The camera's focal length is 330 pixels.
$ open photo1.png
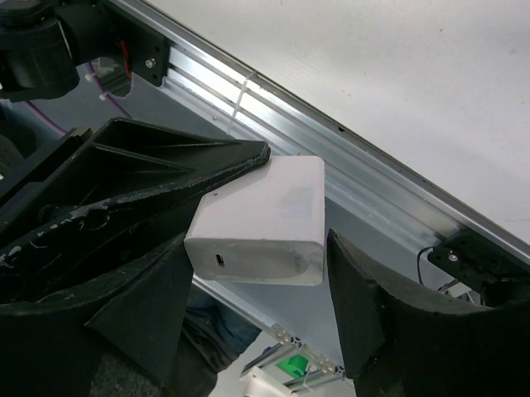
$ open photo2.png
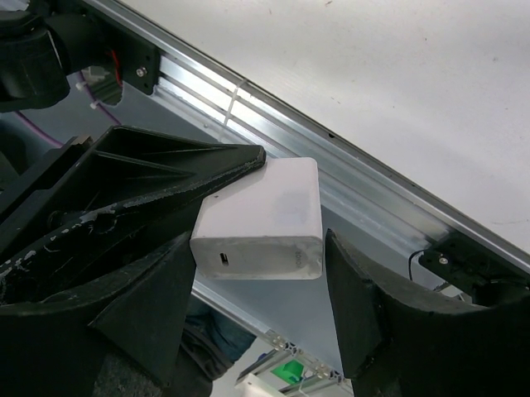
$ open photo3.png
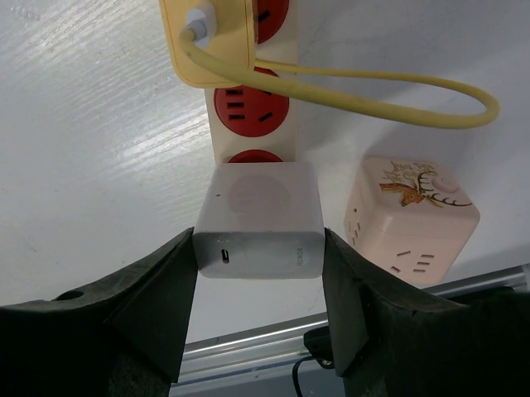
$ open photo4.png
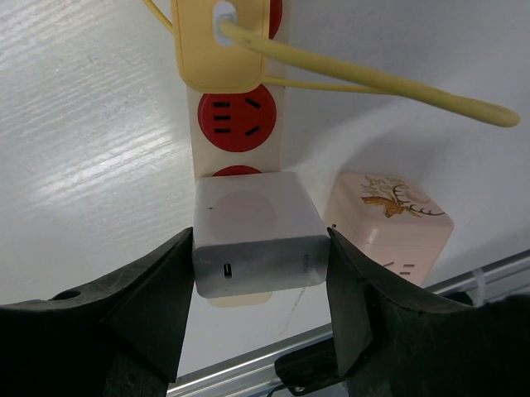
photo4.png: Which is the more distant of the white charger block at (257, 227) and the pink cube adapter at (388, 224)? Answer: the pink cube adapter
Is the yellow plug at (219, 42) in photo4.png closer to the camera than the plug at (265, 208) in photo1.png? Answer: yes
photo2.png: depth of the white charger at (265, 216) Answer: 141 millimeters
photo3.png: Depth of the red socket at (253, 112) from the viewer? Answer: 163 millimeters
